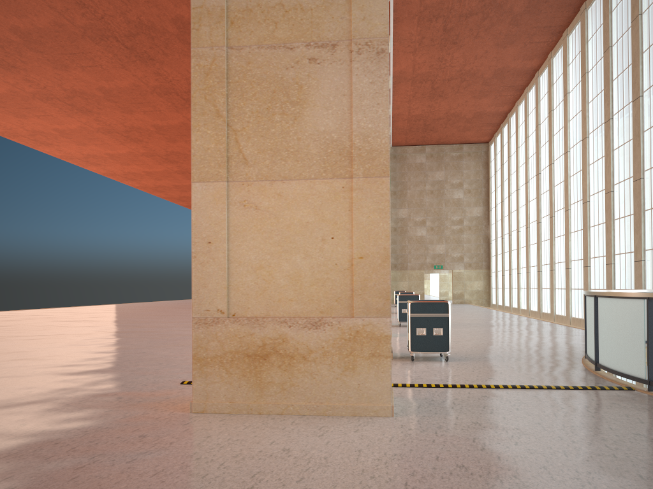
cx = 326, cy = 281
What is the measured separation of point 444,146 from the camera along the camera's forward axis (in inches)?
2404

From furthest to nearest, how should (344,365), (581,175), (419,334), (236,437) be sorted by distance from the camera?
(581,175) > (419,334) > (344,365) > (236,437)

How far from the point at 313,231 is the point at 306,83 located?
7.31ft

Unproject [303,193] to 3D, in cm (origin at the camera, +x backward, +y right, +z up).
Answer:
(-847, -35, 132)

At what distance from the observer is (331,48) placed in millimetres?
8438

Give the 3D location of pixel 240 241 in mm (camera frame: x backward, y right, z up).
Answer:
(-8568, -1302, 605)

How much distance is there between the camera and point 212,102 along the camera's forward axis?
8.61 m

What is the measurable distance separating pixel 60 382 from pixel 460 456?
8548 millimetres

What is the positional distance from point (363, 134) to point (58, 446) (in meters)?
5.84

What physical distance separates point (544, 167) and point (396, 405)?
34986 millimetres

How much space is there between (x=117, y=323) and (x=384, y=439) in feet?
86.5

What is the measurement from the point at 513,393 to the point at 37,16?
33988mm

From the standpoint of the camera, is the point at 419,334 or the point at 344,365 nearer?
the point at 344,365

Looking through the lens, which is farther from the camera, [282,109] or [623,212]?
[623,212]

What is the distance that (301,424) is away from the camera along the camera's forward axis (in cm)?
782

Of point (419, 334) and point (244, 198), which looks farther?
point (419, 334)

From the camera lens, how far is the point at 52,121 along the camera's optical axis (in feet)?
171

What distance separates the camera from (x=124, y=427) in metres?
7.71

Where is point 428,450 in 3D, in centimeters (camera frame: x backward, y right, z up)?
(-654, 118, -196)

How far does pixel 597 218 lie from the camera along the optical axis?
2946 centimetres

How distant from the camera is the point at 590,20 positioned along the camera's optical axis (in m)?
30.3

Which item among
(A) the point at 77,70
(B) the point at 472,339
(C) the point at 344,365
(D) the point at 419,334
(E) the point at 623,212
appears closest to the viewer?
(C) the point at 344,365

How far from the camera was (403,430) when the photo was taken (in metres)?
7.48
